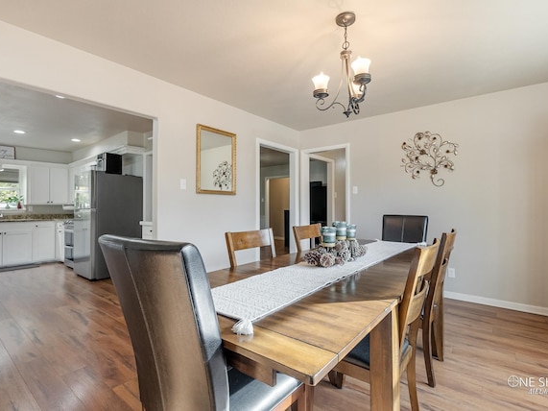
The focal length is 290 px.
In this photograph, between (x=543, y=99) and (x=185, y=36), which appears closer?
(x=185, y=36)

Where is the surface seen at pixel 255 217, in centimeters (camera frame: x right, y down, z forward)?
(-24, 16, 373)

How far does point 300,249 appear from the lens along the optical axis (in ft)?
7.06

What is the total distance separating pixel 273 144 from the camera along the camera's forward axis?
404 cm

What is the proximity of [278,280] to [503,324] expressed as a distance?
2.49 m

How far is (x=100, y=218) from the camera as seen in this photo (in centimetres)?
415

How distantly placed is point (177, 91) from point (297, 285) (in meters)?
2.49

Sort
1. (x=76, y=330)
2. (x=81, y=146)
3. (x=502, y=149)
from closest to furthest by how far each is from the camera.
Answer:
1. (x=76, y=330)
2. (x=502, y=149)
3. (x=81, y=146)

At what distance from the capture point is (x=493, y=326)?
8.11 ft

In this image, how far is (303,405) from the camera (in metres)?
1.04

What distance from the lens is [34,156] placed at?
5.74 metres

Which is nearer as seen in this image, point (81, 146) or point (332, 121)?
point (332, 121)

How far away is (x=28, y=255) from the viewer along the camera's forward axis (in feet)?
16.9

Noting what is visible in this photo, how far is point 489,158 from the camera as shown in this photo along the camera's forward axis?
301 cm

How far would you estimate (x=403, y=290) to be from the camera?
1158 mm

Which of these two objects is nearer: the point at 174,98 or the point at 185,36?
the point at 185,36

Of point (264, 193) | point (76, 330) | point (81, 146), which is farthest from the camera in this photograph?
point (264, 193)

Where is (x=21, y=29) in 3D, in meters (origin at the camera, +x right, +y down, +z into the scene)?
(-1.71, -1.19, 1.95)

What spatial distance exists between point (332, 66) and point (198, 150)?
5.15ft

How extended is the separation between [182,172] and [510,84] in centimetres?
337

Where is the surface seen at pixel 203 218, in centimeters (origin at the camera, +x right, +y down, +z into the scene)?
(-77, 14, 315)

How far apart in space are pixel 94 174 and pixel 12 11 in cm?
263

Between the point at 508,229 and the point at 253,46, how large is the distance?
120 inches
